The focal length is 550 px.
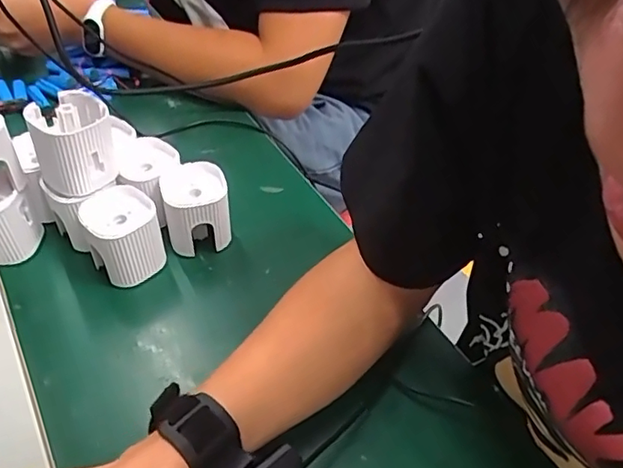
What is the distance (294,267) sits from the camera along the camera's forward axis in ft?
1.616

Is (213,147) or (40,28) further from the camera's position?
(40,28)

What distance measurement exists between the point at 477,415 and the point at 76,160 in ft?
1.185

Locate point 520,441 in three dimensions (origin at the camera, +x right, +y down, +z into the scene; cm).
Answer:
(14.6, 14.5, 38.5)

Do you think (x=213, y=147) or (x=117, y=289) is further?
(x=213, y=147)

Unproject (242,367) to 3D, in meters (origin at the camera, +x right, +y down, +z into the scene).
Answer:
(-0.043, 0.083, 0.343)

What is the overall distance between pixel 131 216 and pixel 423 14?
56.4cm

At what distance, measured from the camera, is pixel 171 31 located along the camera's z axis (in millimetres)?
626

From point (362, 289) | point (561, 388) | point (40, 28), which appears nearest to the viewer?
point (561, 388)

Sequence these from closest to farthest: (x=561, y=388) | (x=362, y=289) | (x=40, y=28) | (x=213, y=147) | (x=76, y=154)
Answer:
(x=561, y=388) < (x=362, y=289) < (x=76, y=154) < (x=213, y=147) < (x=40, y=28)

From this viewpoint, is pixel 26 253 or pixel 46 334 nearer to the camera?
pixel 46 334

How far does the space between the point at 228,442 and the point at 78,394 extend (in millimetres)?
155

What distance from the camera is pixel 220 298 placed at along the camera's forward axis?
47.1 cm

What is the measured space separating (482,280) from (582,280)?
10.2 centimetres

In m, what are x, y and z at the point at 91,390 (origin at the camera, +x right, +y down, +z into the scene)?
(-0.163, 0.116, 0.409)

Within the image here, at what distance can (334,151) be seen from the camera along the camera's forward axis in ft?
2.657

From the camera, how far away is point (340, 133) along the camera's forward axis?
80.7cm

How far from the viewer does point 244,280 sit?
483 millimetres

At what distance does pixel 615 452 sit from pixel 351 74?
65.8 centimetres

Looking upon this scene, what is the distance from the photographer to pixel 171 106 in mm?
647

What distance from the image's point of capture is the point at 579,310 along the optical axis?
246 mm

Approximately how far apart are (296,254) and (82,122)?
0.212 metres

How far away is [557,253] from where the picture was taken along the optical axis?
257 mm
